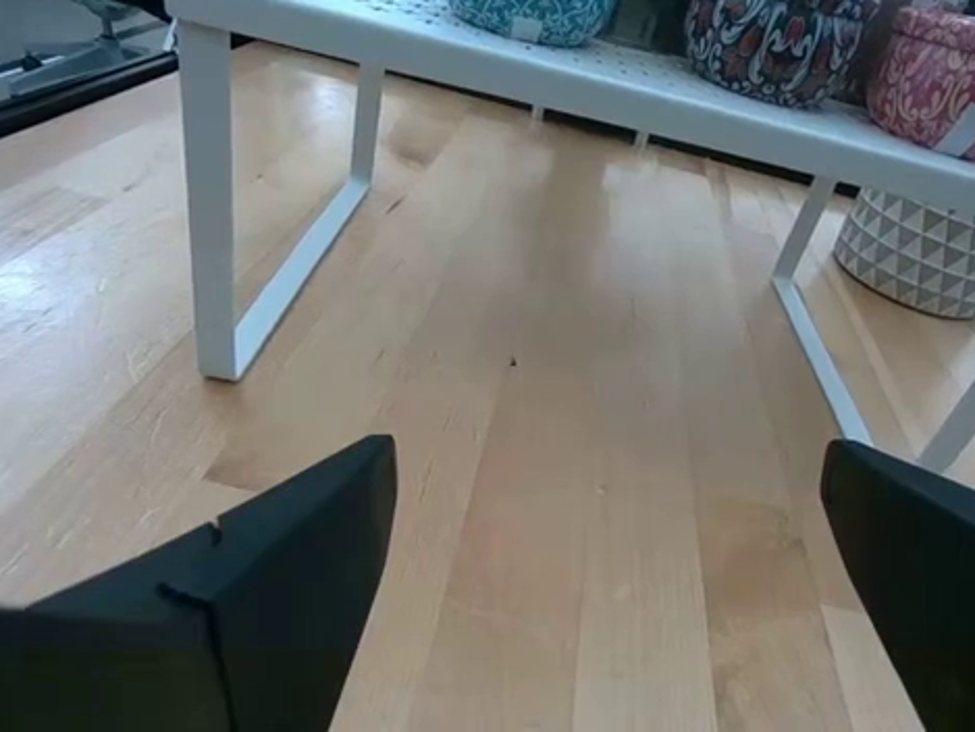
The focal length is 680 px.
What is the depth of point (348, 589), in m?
0.087
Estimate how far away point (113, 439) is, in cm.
24.6
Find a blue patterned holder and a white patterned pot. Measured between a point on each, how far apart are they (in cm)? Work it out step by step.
Blue patterned holder: pixel (508, 15), depth ≈ 21.1 cm
White patterned pot: pixel (938, 256), depth ≈ 47.9 cm
Gap in the image plane ≈ 29.2 cm
Depth gap = 47.9 - 21.1 = 26.8 cm
Total distance = √(gap in the image plane² + depth gap²) = √(29.2² + 26.8²) = 39.6 cm
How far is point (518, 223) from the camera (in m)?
0.465
